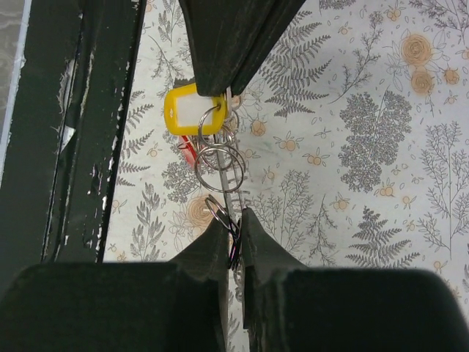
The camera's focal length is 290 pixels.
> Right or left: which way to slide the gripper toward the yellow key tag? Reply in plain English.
left
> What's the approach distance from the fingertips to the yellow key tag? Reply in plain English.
Approx. 2.8 cm.
